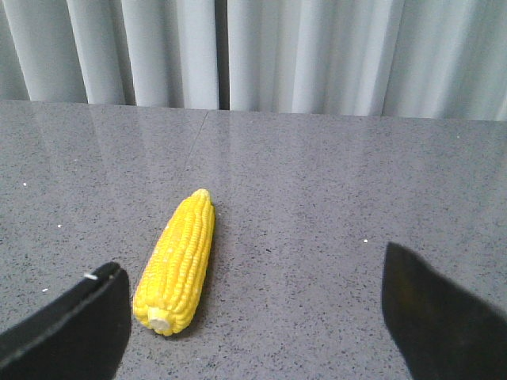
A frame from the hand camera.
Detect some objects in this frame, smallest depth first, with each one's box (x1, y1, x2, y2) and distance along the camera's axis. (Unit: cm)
1. yellow corn cob: [133, 189, 215, 336], 30.0 cm
2. white curtain: [0, 0, 507, 120], 64.5 cm

